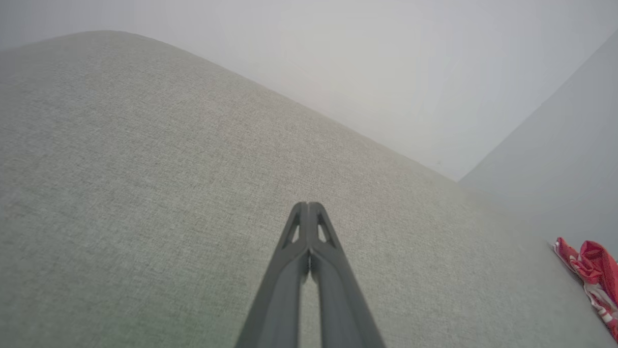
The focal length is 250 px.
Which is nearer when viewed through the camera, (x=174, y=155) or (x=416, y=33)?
(x=174, y=155)

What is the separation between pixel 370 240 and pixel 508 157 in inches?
26.16

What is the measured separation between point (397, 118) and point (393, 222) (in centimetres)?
44.8

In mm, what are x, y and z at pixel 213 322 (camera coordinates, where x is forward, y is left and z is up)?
(151, 57, -89)

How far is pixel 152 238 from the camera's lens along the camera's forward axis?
16.5 centimetres

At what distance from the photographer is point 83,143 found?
19.1cm

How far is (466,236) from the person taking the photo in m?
0.32

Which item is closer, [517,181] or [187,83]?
[187,83]

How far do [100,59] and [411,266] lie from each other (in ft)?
1.36

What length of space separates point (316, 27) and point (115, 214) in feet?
1.74

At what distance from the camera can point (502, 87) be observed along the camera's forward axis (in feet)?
1.88

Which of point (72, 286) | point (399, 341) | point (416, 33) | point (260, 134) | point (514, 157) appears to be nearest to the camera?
point (72, 286)

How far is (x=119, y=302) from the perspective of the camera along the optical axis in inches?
5.45

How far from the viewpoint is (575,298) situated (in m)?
0.35

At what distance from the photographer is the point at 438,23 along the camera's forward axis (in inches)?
19.94

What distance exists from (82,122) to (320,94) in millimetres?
503

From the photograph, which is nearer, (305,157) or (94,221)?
(94,221)

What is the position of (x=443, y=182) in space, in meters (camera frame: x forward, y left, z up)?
(0.423, -0.230, -0.015)

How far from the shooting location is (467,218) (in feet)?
1.18

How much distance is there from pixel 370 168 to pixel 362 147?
52 millimetres

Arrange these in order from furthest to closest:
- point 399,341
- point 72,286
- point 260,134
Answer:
1. point 260,134
2. point 399,341
3. point 72,286

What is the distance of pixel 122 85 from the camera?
262mm

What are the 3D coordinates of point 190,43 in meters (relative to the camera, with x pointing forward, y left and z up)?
(0.573, 0.275, 0.305)
